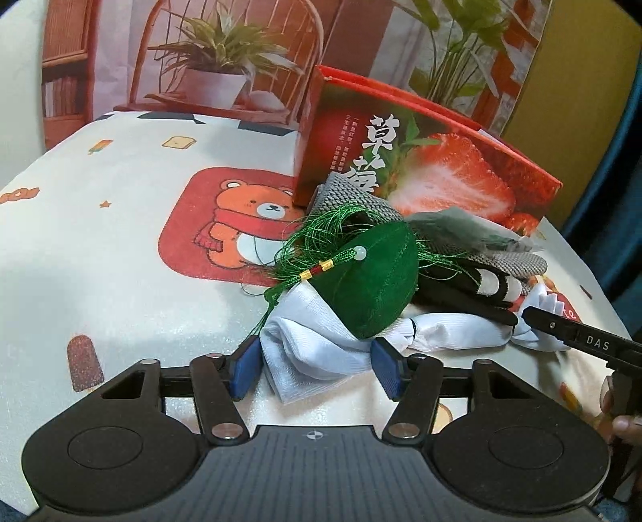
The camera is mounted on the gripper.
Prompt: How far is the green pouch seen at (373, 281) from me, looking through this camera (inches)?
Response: Looking through the camera, the green pouch seen at (373, 281) is about 5.8 inches away.

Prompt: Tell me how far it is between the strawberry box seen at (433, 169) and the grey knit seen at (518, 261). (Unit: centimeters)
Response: The estimated distance from the grey knit seen at (518, 261) to the strawberry box seen at (433, 169) is 12.1 centimeters.

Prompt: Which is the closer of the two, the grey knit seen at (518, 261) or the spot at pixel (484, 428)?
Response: Comparing the grey knit seen at (518, 261) and the spot at pixel (484, 428), the smaller distance from the camera belongs to the spot at pixel (484, 428).

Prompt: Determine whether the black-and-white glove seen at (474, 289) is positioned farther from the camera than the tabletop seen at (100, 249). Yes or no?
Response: Yes

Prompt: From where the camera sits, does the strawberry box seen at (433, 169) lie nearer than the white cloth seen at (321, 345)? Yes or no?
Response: No

